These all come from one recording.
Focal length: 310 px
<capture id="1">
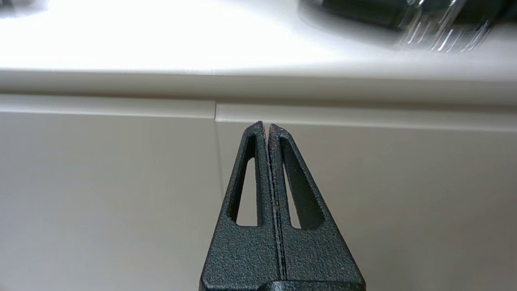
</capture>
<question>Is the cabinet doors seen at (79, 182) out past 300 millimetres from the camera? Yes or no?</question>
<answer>Yes</answer>
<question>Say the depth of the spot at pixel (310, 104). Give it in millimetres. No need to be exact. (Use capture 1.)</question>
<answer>322 millimetres</answer>
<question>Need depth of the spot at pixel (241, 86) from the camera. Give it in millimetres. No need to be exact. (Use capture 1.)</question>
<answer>309 millimetres</answer>
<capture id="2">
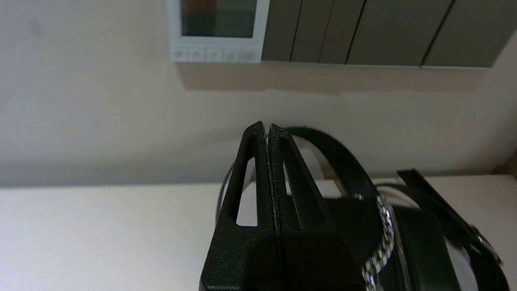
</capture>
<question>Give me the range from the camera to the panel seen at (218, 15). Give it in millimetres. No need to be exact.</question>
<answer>260 millimetres</answer>
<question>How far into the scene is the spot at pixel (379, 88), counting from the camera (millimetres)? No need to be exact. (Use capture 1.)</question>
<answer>305 millimetres</answer>
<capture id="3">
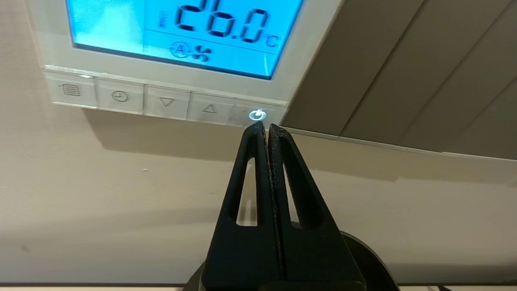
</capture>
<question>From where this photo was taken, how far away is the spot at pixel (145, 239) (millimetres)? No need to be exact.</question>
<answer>229 millimetres</answer>
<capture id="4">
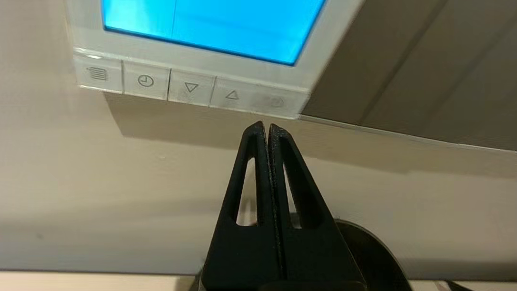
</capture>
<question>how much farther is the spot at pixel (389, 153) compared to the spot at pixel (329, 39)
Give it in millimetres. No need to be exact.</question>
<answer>80 millimetres</answer>
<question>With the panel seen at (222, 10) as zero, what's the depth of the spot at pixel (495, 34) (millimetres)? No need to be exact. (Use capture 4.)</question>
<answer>20 millimetres</answer>
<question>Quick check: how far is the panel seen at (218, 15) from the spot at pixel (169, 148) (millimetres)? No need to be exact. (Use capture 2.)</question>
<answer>186 millimetres</answer>
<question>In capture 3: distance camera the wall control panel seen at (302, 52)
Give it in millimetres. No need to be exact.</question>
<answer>102 millimetres</answer>
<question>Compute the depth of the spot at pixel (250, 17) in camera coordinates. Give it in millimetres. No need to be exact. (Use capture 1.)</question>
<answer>413 millimetres</answer>
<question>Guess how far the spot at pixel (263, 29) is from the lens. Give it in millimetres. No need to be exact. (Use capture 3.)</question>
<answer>95 millimetres</answer>
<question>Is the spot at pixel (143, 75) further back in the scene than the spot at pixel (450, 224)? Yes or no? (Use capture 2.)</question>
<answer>No</answer>
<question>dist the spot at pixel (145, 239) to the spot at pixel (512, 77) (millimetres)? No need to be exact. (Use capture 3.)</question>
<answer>234 millimetres</answer>
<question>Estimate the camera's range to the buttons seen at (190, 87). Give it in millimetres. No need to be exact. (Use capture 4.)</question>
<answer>112 millimetres</answer>
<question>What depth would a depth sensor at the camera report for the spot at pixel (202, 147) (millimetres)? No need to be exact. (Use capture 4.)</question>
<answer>165 millimetres</answer>
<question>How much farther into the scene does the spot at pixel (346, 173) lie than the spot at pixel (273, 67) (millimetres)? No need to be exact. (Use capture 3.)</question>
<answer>84 millimetres</answer>
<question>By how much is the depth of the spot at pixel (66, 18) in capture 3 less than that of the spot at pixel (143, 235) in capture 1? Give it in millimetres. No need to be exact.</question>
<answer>371 millimetres</answer>
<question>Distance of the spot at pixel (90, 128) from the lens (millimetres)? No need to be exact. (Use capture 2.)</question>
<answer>346 millimetres</answer>
